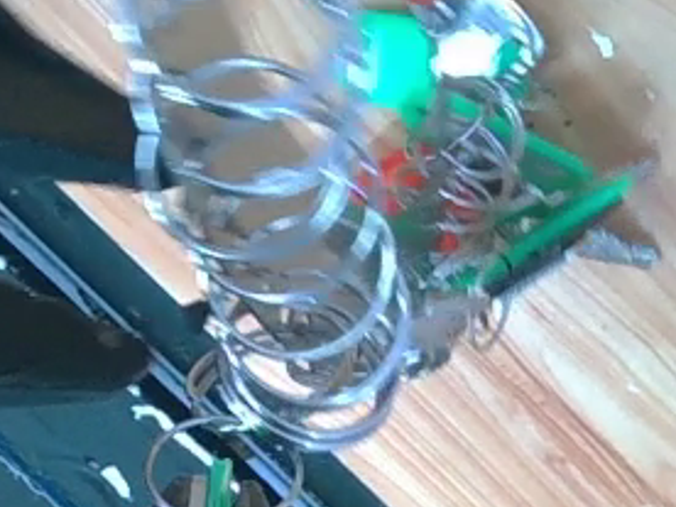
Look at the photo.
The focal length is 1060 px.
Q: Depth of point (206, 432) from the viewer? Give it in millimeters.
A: Roughly 341 millimeters.
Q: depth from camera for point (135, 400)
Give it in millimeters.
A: Roughly 335 millimeters.
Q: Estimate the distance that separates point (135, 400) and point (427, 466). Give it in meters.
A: Roughly 0.10 meters.
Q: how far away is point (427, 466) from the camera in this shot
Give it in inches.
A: Roughly 12 inches.
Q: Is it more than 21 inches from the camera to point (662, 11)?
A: Nope.
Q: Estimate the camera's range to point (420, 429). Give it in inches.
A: Roughly 12 inches.
